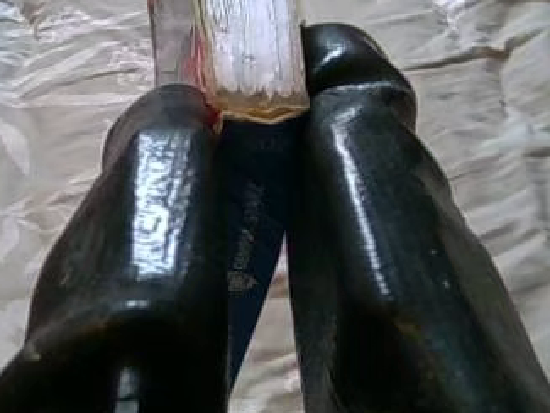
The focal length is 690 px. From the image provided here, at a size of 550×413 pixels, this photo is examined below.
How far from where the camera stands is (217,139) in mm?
77

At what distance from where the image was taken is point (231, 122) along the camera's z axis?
79mm

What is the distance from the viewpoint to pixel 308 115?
0.266ft

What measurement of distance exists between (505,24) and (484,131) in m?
0.147

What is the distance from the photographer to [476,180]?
54.1 centimetres

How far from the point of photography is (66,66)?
25.26 inches

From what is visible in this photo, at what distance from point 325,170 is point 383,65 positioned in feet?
0.072

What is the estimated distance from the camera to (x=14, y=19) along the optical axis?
27.16 inches

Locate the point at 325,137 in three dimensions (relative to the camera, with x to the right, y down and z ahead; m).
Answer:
(0.005, -0.008, 0.076)

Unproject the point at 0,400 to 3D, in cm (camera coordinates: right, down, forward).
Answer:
(-3.0, 2.1, 7.2)

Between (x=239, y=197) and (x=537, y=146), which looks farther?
(x=537, y=146)

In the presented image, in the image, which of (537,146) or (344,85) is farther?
(537,146)

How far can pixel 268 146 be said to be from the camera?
0.266ft

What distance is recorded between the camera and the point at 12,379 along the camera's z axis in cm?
7.2

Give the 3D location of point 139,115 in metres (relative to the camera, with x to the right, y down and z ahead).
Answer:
(-0.016, -0.010, 0.076)

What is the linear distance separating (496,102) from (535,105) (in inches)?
1.25

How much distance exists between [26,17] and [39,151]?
0.666 ft

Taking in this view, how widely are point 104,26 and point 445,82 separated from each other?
344 mm

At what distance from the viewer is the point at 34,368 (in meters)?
0.071

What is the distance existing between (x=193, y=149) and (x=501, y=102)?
0.568m
